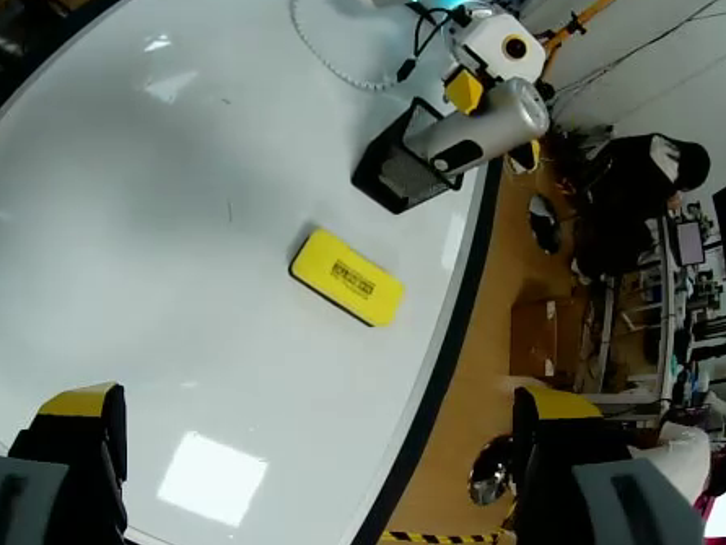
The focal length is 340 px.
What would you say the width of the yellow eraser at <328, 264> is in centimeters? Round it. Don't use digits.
Five centimetres

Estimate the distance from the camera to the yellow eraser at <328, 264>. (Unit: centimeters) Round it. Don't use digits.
Thirty-two centimetres

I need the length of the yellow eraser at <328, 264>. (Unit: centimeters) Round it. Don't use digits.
Eleven centimetres

